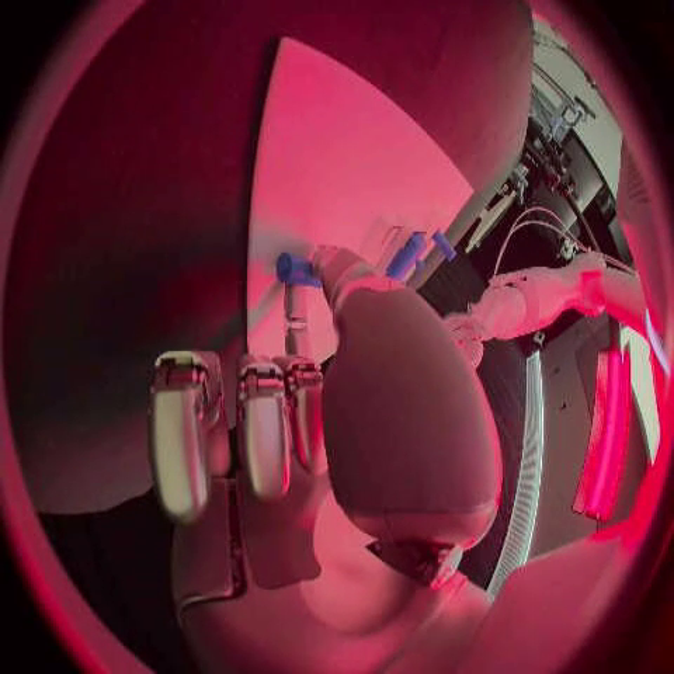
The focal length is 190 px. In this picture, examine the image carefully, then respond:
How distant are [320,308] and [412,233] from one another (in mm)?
112

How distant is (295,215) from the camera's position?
0.09 meters

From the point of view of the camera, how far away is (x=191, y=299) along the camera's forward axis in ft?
0.28

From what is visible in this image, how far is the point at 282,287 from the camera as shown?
0.432ft

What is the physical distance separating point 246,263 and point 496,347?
2241mm

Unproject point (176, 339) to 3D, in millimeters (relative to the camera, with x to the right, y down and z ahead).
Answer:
(-98, 2, 94)

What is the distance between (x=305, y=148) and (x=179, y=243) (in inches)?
2.56

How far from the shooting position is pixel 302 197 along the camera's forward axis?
0.09 m

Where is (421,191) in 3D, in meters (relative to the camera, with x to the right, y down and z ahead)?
(0.090, -0.116, 0.157)

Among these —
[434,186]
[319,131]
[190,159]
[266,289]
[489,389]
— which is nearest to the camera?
[190,159]

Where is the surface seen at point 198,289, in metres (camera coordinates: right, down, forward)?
(-0.073, -0.020, 0.086)

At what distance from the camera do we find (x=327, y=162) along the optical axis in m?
0.08

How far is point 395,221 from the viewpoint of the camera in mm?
168

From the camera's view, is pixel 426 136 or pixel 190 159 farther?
pixel 426 136

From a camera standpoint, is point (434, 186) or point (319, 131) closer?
point (319, 131)

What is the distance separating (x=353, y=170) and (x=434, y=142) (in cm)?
8.9

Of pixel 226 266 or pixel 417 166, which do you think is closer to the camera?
pixel 226 266

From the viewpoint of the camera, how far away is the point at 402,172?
11.8 cm

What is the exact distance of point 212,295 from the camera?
9.6 centimetres

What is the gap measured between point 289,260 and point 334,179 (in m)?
0.05

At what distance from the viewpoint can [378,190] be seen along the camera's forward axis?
12.0 centimetres

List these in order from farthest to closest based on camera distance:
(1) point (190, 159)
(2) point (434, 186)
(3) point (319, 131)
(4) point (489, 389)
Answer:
(4) point (489, 389) > (2) point (434, 186) > (3) point (319, 131) > (1) point (190, 159)
